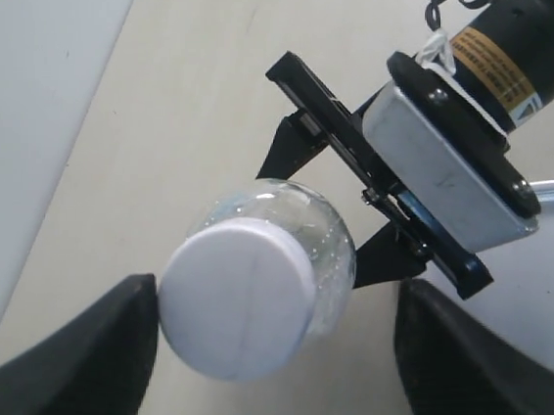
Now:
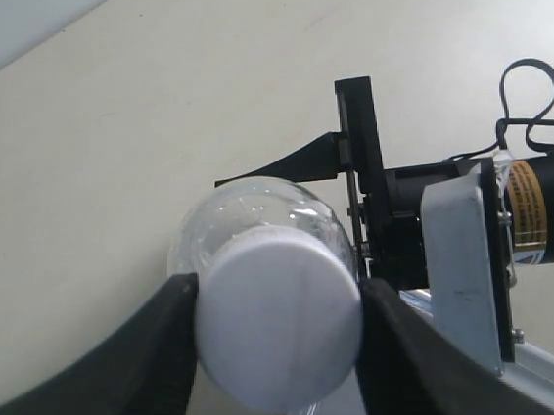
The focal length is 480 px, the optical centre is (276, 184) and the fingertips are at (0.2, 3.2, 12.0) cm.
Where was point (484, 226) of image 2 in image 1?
[419, 115]
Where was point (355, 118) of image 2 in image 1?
[302, 92]
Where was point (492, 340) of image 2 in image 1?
[495, 206]
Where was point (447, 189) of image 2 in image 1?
[376, 104]
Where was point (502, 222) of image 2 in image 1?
[438, 101]
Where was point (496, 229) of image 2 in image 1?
[435, 110]
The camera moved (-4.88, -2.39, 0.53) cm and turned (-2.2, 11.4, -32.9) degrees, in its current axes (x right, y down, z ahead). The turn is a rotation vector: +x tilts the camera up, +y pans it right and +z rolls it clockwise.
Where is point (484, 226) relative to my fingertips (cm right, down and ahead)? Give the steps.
Match in image 1: (419, 115)
Lens distortion: small
Without the rotation = (419, 115) rotated by (2.2, -11.4, 32.9) degrees = (343, 160)
Shift in x = 343 - 484 = -141 px
Pixels from centre = 343 - 276 = 67 px
Depth = (focal length · move right - pixels from centre · move ahead) / shift = (480 · (-4.88) - 67 · 0.53) / (-141) = (-2342.4 - 35.51) / (-141) = -2377.91 / (-141) = 16.9 cm
Right of the camera = (x - centre x) · depth / focal length = (484 - 276) · 16.9 / 480 = 7.3 cm
Down from the camera = (y - centre y) · depth / focal length = (226 - 184) · 16.9 / 480 = 1.5 cm
From the fingertips = (right, down, depth) - fingertips = (7.3, 1.5, 16.9) - (0.2, 3.2, 12.0) = (7.1, -1.7, 4.9) cm
Would the fingertips close on that exact spot? no
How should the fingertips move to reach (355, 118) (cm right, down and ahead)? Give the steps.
Match in image 1: (302, 92)
Lens distortion: small
Without the rotation = (302, 92) rotated by (2.2, -11.4, 32.9) degrees = (263, 76)
Shift in x = 263 - 355 = -92 px
Pixels from centre = 263 - 276 = -13 px
Depth = (focal length · move right - pixels from centre · move ahead) / shift = (480 · (-4.88) - (-13) · 0.53) / (-92) = (-2342.4 - (-6.89)) / (-92) = -2335.51 / (-92) = 25.4 cm
Right of the camera = (x - centre x) · depth / focal length = (355 - 276) · 25.4 / 480 = 4.2 cm
Down from the camera = (y - centre y) · depth / focal length = (118 - 184) · 25.4 / 480 = -3.5 cm
From the fingertips = (right, down, depth) - fingertips = (4.2, -3.5, 25.4) - (0.2, 3.2, 12.0) = (4.0, -6.7, 13.4) cm
Would the fingertips close on that exact spot? no
